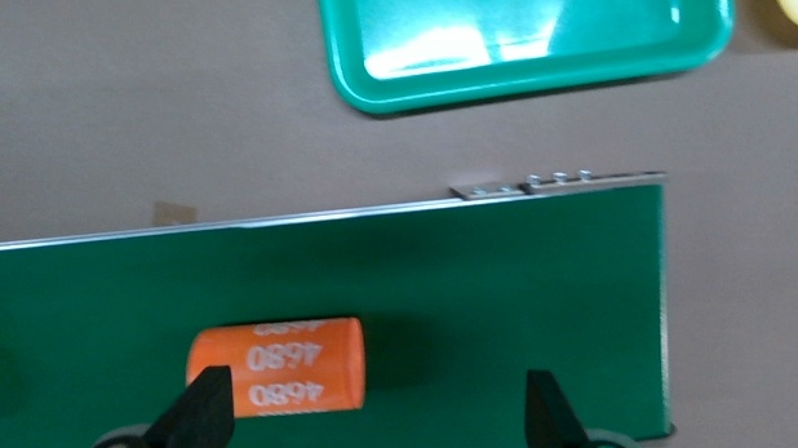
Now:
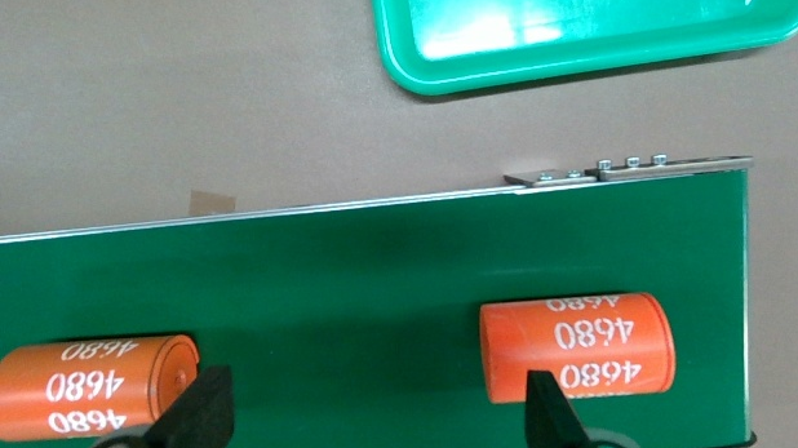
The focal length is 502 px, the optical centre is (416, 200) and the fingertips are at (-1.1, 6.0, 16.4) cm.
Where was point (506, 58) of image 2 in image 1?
[449, 79]
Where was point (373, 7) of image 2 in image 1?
[324, 31]
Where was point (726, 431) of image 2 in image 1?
[646, 423]
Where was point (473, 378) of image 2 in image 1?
[430, 377]
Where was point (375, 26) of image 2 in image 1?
[326, 49]
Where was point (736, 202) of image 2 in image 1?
[653, 214]
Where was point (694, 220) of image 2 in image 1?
[615, 230]
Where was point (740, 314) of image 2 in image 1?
[658, 316]
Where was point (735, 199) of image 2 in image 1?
[652, 211]
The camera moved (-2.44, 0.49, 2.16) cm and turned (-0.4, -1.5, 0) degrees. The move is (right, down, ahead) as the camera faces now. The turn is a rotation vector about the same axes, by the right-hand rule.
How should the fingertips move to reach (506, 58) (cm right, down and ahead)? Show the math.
Same point in image 1: (449, 79)
Lens distortion: small
With the camera's turn undone = (449, 79) rotated by (0.4, 1.5, 0) degrees = (462, 75)
Disparity in x = 462 - 506 = -44 px
Pixels from centre = 462 - 416 = 46 px
Depth = (focal length * move right - pixels from centre * move ahead) / disparity = (502 * (-2.44) - 46 * 2.16) / (-44) = (-1224.88 - 99.36) / (-44) = -1324.24 / (-44) = 30.1 cm
Right of the camera = (x - centre x) * depth / focal length = (506 - 416) * 30.1 / 502 = 5.4 cm
Down from the camera = (y - centre y) * depth / focal length = (58 - 200) * 30.1 / 502 = -8.5 cm
From the fingertips = (right, down, depth) - fingertips = (5.4, -8.5, 30.1) - (-1.1, 6.0, 16.4) = (6.5, -14.5, 13.7) cm
Between the fingers? no
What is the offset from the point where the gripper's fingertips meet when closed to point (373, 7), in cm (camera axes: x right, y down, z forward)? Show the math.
Same point in image 1: (324, 31)
Lens distortion: small
With the camera's turn undone = (324, 31) rotated by (0.4, 1.5, 0) degrees = (337, 28)
Disparity in x = 337 - 373 = -36 px
Pixels from centre = 337 - 416 = -79 px
Depth = (focal length * move right - pixels from centre * move ahead) / disparity = (502 * (-2.44) - (-79) * 2.16) / (-36) = (-1224.88 - (-170.64)) / (-36) = -1054.24 / (-36) = 29.3 cm
Right of the camera ~ -2.5 cm
Down from the camera ~ -11.4 cm
From the fingertips = (right, down, depth) - fingertips = (-2.5, -11.4, 29.3) - (-1.1, 6.0, 16.4) = (-1.4, -17.4, 12.9) cm
Between the fingers? no
